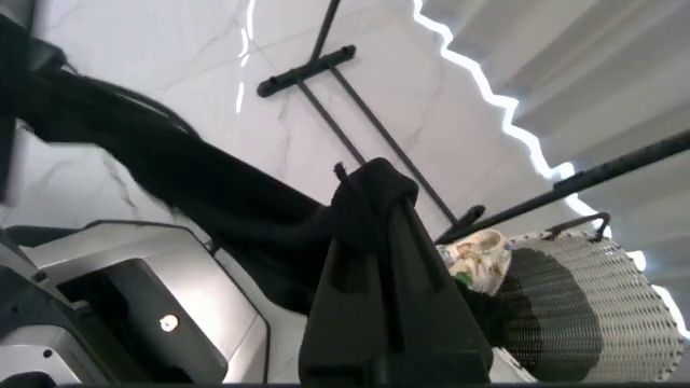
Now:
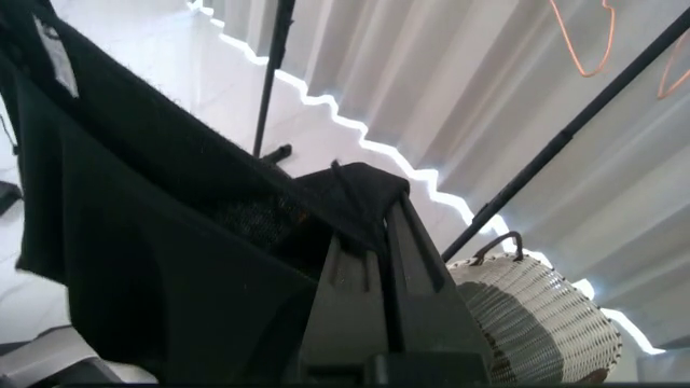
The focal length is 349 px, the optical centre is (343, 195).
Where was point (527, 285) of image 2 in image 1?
[591, 265]
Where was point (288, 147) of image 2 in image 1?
[352, 48]
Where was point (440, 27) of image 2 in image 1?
out of view
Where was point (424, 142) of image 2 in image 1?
[514, 65]
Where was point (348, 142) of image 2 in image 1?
[425, 49]
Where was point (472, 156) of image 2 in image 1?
[568, 98]
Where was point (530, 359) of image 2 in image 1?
[564, 331]
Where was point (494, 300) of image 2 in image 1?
[546, 269]
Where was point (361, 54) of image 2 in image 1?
out of view
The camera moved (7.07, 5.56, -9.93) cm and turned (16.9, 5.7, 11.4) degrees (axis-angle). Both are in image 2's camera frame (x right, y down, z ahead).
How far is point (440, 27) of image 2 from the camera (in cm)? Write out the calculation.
In image 1: out of view, so can't triangulate
Depth ≈ 119.8 cm
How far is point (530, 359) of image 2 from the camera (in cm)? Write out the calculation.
In image 1: (564, 331)
Lens distortion: small
Without the rotation = (564, 331) rotated by (-16.9, -5.7, -11.4) degrees = (581, 403)
Parallax in x = 581 - 530 = 51 px
Pixels from centre = 581 - 343 = 238 px
Depth = (focal length * move right - pixels from centre * move ahead) / parallax = (349 * 7.07 - 238 * (-9.93)) / 51 = (2467.43 - (-2363.34)) / 51 = 4830.77 / 51 = 94.7 cm
